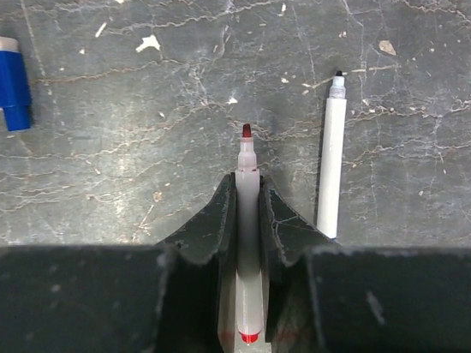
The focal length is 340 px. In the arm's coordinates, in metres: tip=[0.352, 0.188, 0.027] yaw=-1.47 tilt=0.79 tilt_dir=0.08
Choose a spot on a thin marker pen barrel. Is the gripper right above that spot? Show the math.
Thin marker pen barrel: at (248, 225)
Where the gripper would land: (249, 186)
Error right in the picture ≈ -0.001 m
Error up in the picture ≈ -0.009 m
Picture right, in the arm's axes = (cos(yaw), sin(yaw)) = (cos(-1.47), sin(-1.47)) = (0.101, -0.995)
Picture up, in the arm's axes = (-sin(yaw), cos(yaw)) = (0.995, 0.101)
Move = error right × picture right + error up × picture up = -0.001 × (0.101, -0.995) + (-0.009) × (0.995, 0.101) = (-0.009, 0.000) m
New position = tip + move = (0.352, 0.188) + (-0.009, 0.000) = (0.343, 0.188) m
Length of the move = √((-0.009)² + 0.000²) = 0.009 m
Lined up (within 0.02 m)? 0.009 < 0.02, so yes
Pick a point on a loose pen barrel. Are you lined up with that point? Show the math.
Loose pen barrel: at (331, 164)
Where the gripper would land: (249, 186)
Error right in the picture ≈ 0.039 m
Error up in the picture ≈ 0.008 m
Picture right, in the arm's axes = (cos(yaw), sin(yaw)) = (cos(-1.47), sin(-1.47)) = (0.101, -0.995)
Picture up, in the arm's axes = (-sin(yaw), cos(yaw)) = (0.995, 0.101)
Move = error right × picture right + error up × picture up = 0.039 × (0.101, -0.995) + 0.008 × (0.995, 0.101) = (0.012, -0.038) m
New position = tip + move = (0.352, 0.188) + (0.012, -0.038) = (0.364, 0.150) m
Length of the move = √(0.012² + (-0.038)²) = 0.040 m
Lined up (within 0.02 m)? 0.040 ≥ 0.02, so no
